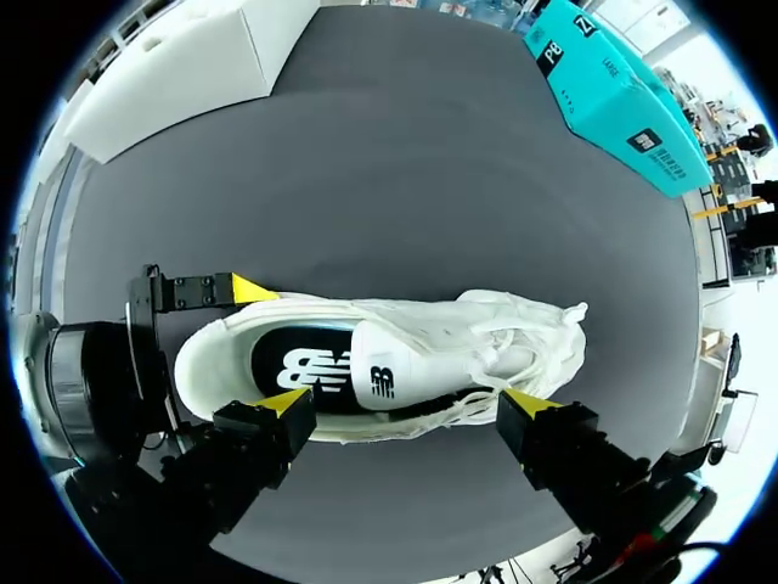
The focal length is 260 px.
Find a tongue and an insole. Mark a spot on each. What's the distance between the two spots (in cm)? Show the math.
Tongue: at (393, 377), depth ≈ 12.8 cm
Insole: at (293, 358), depth ≈ 15.4 cm
Offset across the image ≈ 6.8 cm
Depth offset = 15.4 − 12.8 = 2.6 cm
Straight-line distance = √(offset across the image² + depth offset²) = √(6.8² + 2.6²) = 7.3 cm
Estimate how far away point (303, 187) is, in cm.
19.8
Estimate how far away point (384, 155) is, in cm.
21.1
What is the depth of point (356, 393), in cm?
13.0
